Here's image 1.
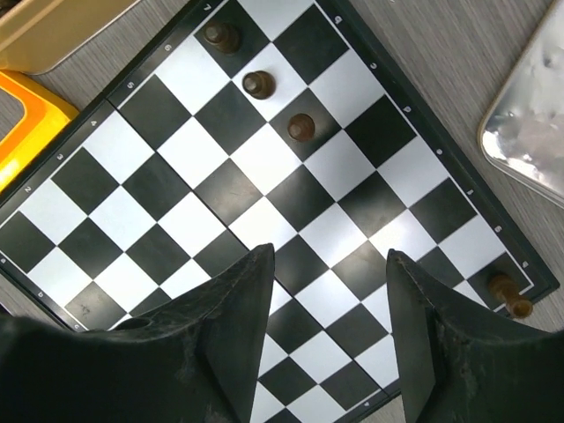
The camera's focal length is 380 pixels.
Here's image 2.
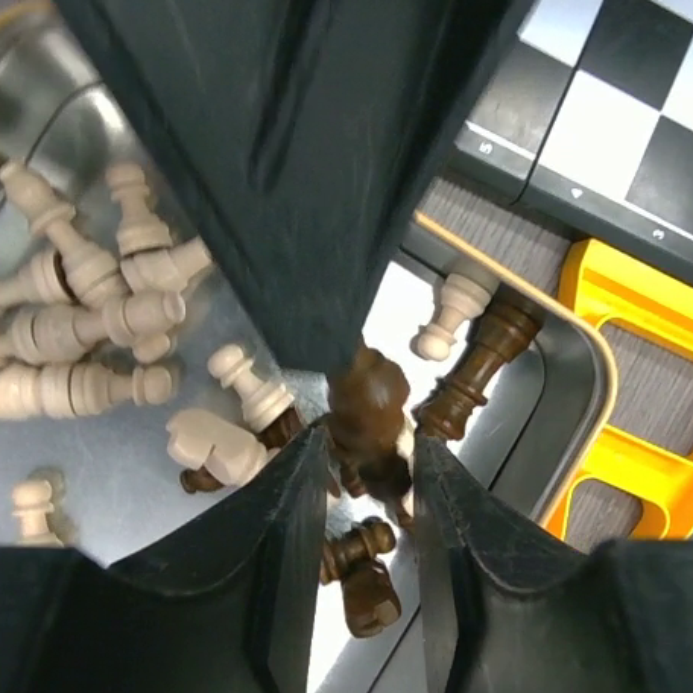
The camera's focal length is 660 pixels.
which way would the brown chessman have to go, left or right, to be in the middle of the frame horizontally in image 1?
left

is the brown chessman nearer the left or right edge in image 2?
right

